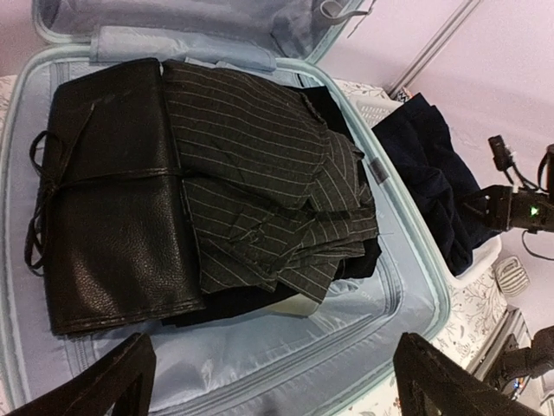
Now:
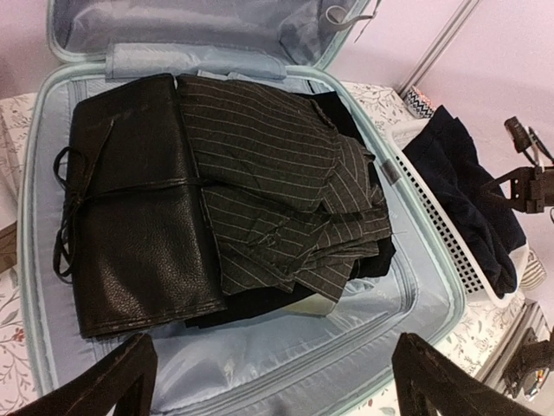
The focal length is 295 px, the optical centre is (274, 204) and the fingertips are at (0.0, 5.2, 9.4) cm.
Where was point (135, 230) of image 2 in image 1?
[110, 221]
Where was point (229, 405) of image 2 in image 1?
[207, 409]
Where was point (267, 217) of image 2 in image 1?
[251, 213]
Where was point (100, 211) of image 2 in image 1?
[76, 200]
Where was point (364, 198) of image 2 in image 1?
[353, 196]
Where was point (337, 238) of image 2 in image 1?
[322, 237]
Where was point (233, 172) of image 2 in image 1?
[216, 164]
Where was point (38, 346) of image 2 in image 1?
[7, 343]
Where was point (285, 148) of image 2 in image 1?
[272, 141]
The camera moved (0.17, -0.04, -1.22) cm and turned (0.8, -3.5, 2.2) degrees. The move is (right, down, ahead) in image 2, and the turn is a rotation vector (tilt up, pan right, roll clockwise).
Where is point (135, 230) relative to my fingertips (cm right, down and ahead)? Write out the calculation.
Same point in image 1: (110, 221)
Lens distortion: too large to triangulate
Estimated depth ≈ 20.0 cm
Right of the camera ≈ -10.2 cm
Down from the camera ≈ 1.9 cm
From the fingertips = (right, down, depth) - fingertips = (-10.2, 1.9, 20.0) - (0.0, 5.2, 9.4) = (-10.2, -3.3, 10.6) cm
Between the fingers? no
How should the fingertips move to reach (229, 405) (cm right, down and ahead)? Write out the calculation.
Same point in image 1: (207, 409)
Lens distortion: too large to triangulate
Estimated depth ≈ 18.4 cm
Right of the camera ≈ -3.3 cm
Down from the camera ≈ 15.0 cm
From the fingertips = (right, down, depth) - fingertips = (-3.3, 15.0, 18.4) - (0.0, 5.2, 9.4) = (-3.3, 9.8, 9.0) cm
Between the fingers? no
